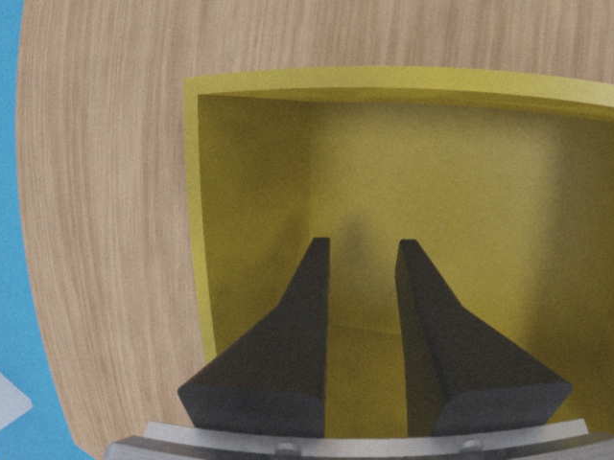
The bin at 493,216 or the point at 212,126: which one is nearer the camera?
A) the bin at 493,216
B) the point at 212,126
B)

What distance separates the bin at 493,216 from the point at 390,47?
A) 4.0 centimeters
B) 8.6 centimeters
B)

I need to know: is the point at 566,153 nearer the camera than the point at 109,341 is?
A) Yes
B) No
A)

How far is the point at 526,276 away from the point at 506,152?
A) 5.6 centimeters
B) 11.6 centimeters
A)

Let me know the depth of the point at 390,47.
A) 40.1 centimeters
B) 16.1 centimeters
C) 25.5 centimeters
D) 10.2 centimeters
B)

What's the length of the vector from the point at 109,341 to the point at 212,126?
A) 25.2 centimeters
B) 11.6 centimeters
A)

Let me check the distance from the point at 362,359 to the point at 566,153.
A) 5.6 centimeters
B) 12.6 centimeters
C) 3.7 centimeters
D) 8.4 centimeters
B)

